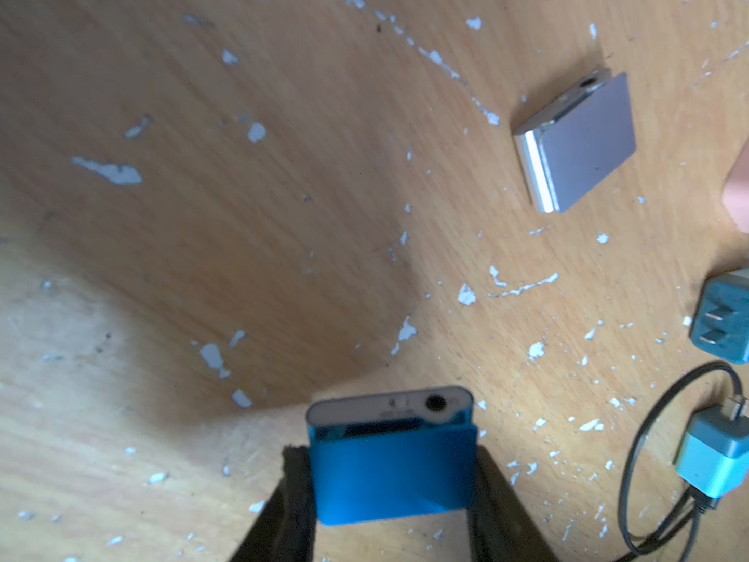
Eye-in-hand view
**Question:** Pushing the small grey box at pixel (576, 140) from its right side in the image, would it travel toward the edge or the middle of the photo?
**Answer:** the middle

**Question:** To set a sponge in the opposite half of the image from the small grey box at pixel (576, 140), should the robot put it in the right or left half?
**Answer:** left

